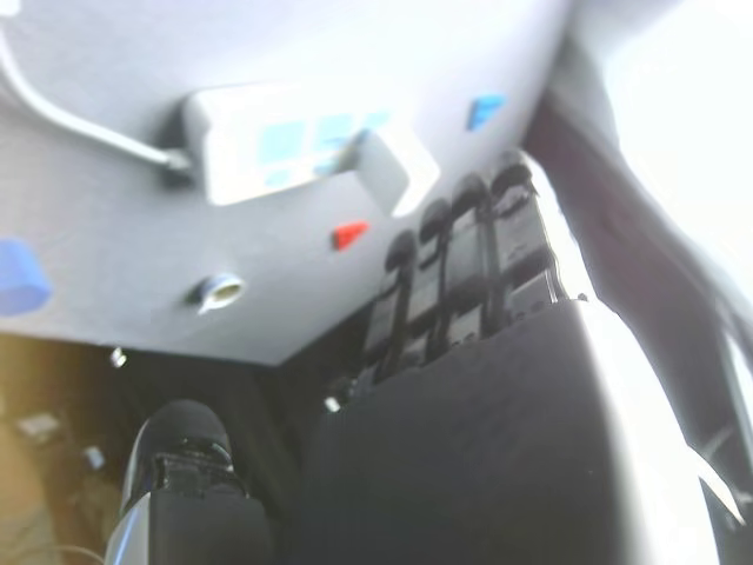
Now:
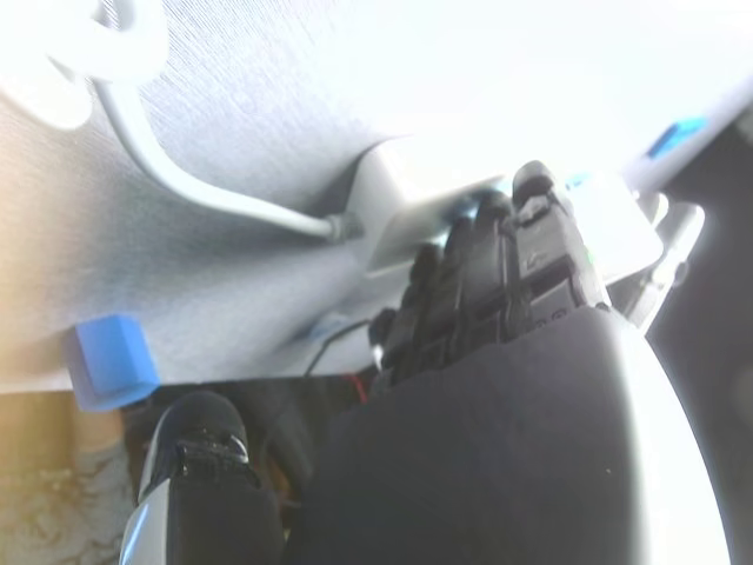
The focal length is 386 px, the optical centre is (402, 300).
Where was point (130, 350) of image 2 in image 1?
[17, 260]
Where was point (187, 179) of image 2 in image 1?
[46, 103]
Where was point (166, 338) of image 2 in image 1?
[53, 274]
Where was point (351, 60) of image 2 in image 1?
[151, 25]
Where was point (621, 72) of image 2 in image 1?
[386, 47]
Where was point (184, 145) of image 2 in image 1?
[42, 80]
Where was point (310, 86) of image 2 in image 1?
[125, 42]
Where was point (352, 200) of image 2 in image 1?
[185, 135]
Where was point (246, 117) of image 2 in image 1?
[83, 62]
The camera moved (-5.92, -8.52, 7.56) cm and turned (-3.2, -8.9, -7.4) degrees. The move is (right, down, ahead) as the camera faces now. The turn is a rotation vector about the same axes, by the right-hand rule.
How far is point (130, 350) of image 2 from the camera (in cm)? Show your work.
Same point in image 1: (17, 260)
Lens distortion: too large to triangulate
Estimated depth ≈ 17.5 cm
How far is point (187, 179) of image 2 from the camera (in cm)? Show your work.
Same point in image 1: (46, 103)
Lens distortion: too large to triangulate
Estimated depth ≈ 11.9 cm
